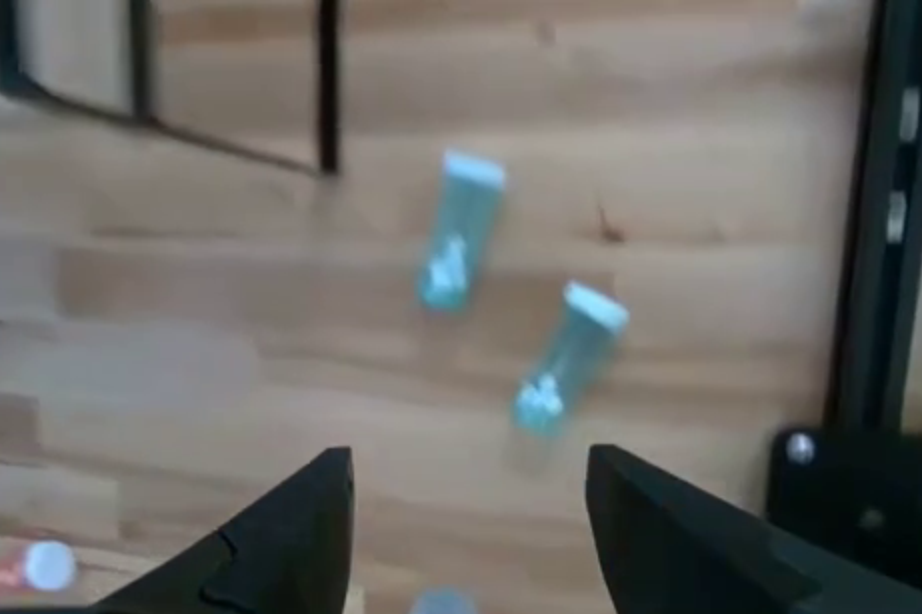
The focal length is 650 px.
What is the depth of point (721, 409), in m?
0.28
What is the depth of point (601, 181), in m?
0.28
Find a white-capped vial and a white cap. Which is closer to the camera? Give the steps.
White-capped vial: at (595, 317), depth ~ 28.5 cm
White cap: at (49, 557), depth ~ 36.1 cm
Depths: 28.5 < 36.1
Answer: white-capped vial
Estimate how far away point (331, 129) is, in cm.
30.1
